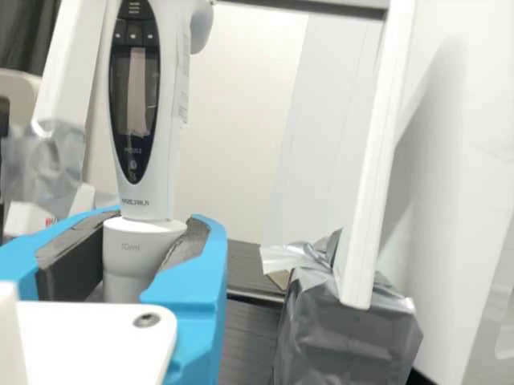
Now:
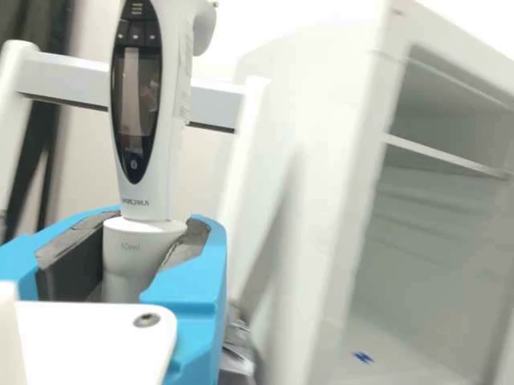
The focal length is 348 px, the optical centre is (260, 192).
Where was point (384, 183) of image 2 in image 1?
hidden
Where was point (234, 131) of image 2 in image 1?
[383, 12]
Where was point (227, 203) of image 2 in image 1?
[386, 99]
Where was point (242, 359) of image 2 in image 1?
[401, 298]
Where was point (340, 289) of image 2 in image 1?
out of view
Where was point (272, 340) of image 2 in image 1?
[421, 278]
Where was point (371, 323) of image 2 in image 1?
hidden
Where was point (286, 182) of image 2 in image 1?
[429, 89]
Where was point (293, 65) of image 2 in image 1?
out of view
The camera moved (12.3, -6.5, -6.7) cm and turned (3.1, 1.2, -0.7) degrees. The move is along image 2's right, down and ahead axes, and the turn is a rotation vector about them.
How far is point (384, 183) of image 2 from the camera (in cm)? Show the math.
Same point in image 1: hidden, so can't triangulate
Depth by eye ~ 66.9 cm
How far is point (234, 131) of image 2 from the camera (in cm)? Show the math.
Same point in image 1: (383, 12)
Lens distortion: small
Corrected for the turn = (383, 12) rotated by (-3.1, -1.2, 0.7) degrees = (374, 38)
Disparity in x = 374 - 234 = 140 px
Pixels from centre = 374 - 260 = 114 px
Depth = (focal length * move right - pixels from centre * move ahead) / disparity = (348 * 12.3 - 114 * (-6.7)) / 140 = (4280.4 - (-763.8)) / 140 = 5044.2 / 140 = 36.0 cm
